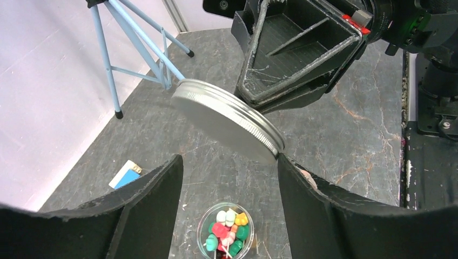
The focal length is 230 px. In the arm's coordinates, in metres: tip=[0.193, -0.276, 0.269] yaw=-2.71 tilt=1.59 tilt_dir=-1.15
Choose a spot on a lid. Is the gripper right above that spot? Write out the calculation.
Lid: pixel (229, 121)
Where the gripper would land: (229, 159)
Offset right in the image ~ 0.015 m
Offset up in the image ~ -0.004 m
Image right, in the arm's axes = (cos(yaw), sin(yaw)) = (cos(-2.71), sin(-2.71)) = (-0.908, -0.418)
Image up, in the arm's axes = (-sin(yaw), cos(yaw)) = (0.418, -0.908)
Move = offset right * image right + offset up * image up = 0.015 * (-0.908, -0.418) + (-0.004) * (0.418, -0.908) = (-0.015, -0.003) m
Target = tip + move = (0.193, -0.276) + (-0.015, -0.003) = (0.178, -0.279) m
Length of the move = sqrt((-0.015)**2 + (-0.003)**2) = 0.015 m
Lined up (within 0.02 m)? 0.015 < 0.02, so yes
